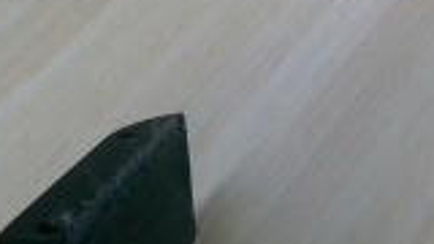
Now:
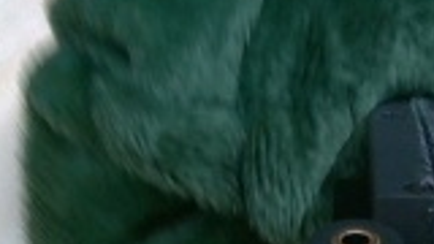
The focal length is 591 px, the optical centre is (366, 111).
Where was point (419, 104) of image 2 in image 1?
out of view
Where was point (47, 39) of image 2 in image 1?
out of view
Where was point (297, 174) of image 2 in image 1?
out of view
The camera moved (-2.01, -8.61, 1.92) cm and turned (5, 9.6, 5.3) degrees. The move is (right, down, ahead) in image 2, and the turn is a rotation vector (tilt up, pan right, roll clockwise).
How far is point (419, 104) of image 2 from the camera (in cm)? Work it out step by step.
In image 1: out of view, so can't triangulate
Depth ≈ 9.4 cm
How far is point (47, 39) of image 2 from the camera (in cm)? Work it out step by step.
In image 1: out of view, so can't triangulate
Depth ≈ 15.9 cm
